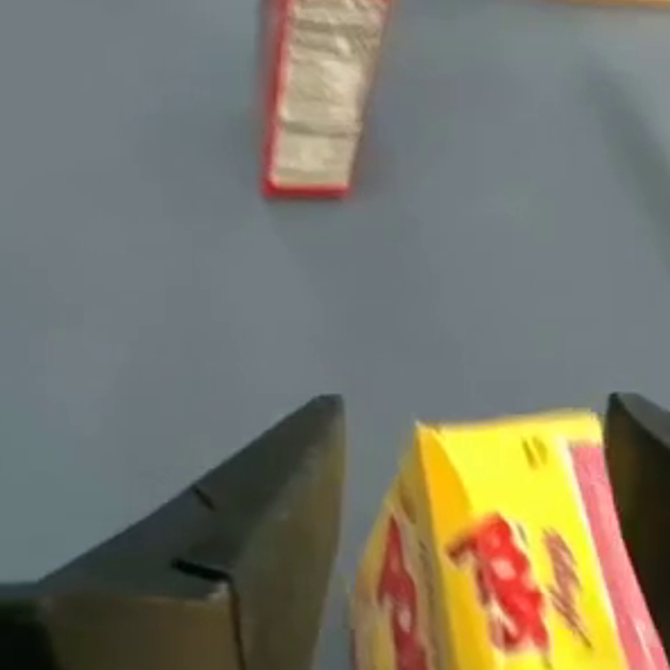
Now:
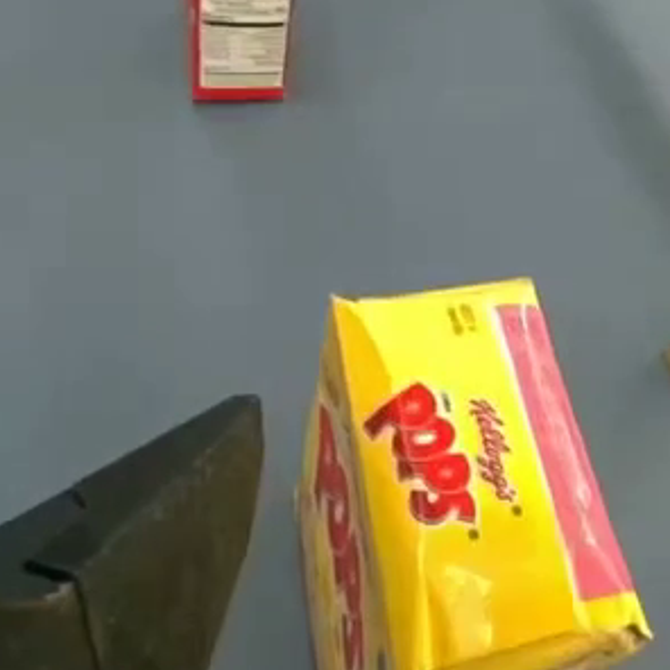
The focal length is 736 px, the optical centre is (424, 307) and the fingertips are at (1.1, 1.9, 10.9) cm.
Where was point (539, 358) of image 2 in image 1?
[604, 493]
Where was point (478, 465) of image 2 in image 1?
[551, 596]
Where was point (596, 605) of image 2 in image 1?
out of view
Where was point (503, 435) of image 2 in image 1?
[572, 567]
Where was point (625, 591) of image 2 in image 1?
out of view
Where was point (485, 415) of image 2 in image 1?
[555, 545]
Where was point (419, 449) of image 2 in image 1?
[498, 578]
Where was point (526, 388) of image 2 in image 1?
[594, 522]
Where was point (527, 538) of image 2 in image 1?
out of view
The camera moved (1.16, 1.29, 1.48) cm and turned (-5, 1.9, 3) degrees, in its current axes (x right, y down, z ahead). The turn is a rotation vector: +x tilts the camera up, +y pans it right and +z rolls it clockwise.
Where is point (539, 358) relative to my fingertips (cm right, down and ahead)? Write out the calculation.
Match in image 1: (604, 493)
Lens distortion: small
Corrected for the turn = (604, 493) rotated by (5, -1.9, -3) degrees = (583, 416)
Parallax in y = 416 - 358 = 58 px
Pixels from centre = 416 - 307 = 109 px
Depth = (focal length * move down - pixels from centre * move ahead) / parallax = (736 * 1.29 - 109 * 1.48) / 58 = (949.44 - 161.32) / 58 = 788.12 / 58 = 13.6 cm
Right of the camera = (x - centre x) * depth / focal length = (539 - 424) * 13.6 / 736 = 2.1 cm
Down from the camera = (y - centre y) * depth / focal length = (358 - 307) * 13.6 / 736 = 0.9 cm
Offset = (right, down, depth) - fingertips = (2.1, 0.9, 13.6) - (1.1, 1.9, 10.9) = (1.0, -1.0, 2.7) cm
Would closing now pinch that exact spot? no
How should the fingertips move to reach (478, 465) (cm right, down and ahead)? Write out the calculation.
Match in image 1: (551, 596)
Lens distortion: small
Corrected for the turn = (551, 596) rotated by (5, -1.9, -3) degrees = (535, 517)
Parallax in x = 535 - 478 = 57 px
Pixels from centre = 535 - 424 = 111 px
Depth = (focal length * move right - pixels from centre * move ahead) / parallax = (736 * 1.16 - 111 * 1.48) / 57 = (853.76 - 164.28) / 57 = 689.48 / 57 = 12.1 cm
Right of the camera = (x - centre x) * depth / focal length = (478 - 424) * 12.1 / 736 = 0.9 cm
Down from the camera = (y - centre y) * depth / focal length = (465 - 307) * 12.1 / 736 = 2.6 cm
Offset = (right, down, depth) - fingertips = (0.9, 2.6, 12.1) - (1.1, 1.9, 10.9) = (-0.2, 0.7, 1.2) cm
Would closing now pinch that exact spot? maybe
